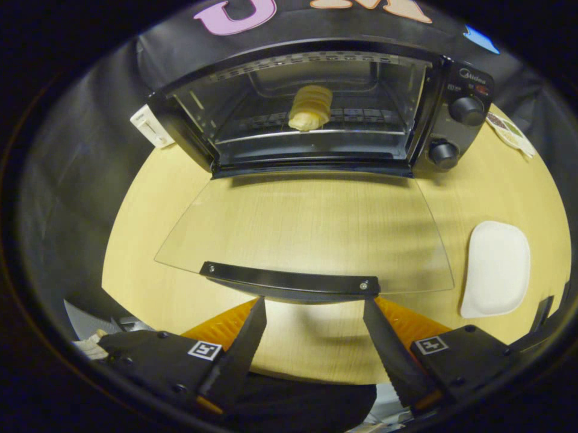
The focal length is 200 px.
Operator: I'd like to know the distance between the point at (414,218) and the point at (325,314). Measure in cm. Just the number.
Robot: 16.3
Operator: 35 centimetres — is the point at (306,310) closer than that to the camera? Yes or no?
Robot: Yes.
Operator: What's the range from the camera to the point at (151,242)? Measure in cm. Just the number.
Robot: 27.7
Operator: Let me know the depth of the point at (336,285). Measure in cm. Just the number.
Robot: 15.2
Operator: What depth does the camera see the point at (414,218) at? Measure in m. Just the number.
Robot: 0.200
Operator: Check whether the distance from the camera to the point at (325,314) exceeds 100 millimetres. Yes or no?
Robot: Yes.
